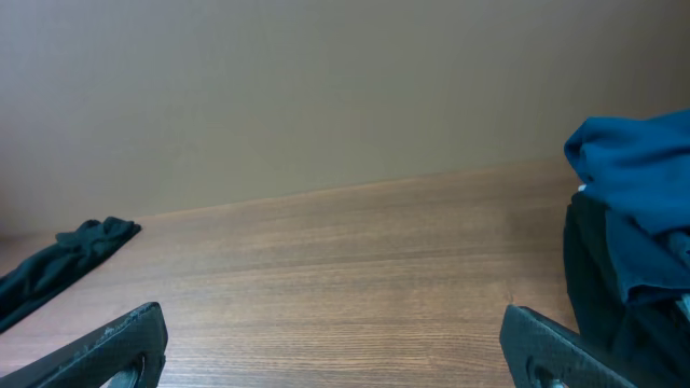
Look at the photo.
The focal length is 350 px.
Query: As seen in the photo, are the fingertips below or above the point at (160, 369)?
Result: above
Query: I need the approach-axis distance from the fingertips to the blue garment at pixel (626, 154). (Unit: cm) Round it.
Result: 20 centimetres
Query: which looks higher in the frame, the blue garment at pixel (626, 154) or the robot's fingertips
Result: the blue garment at pixel (626, 154)
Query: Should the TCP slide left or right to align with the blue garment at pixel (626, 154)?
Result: right
